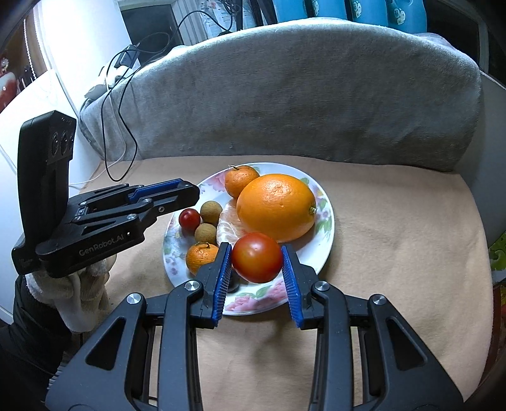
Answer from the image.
Could you figure out which of the grey blanket-covered ridge @ column 300, row 94 and the tan cloth @ column 395, row 228 is farther away? Reply in plain English.

Between the tan cloth @ column 395, row 228 and the grey blanket-covered ridge @ column 300, row 94, the one that lies farther from the camera is the grey blanket-covered ridge.

Does the small red tomato @ column 189, row 217 surpass 10 mm in width? Answer yes or no.

yes

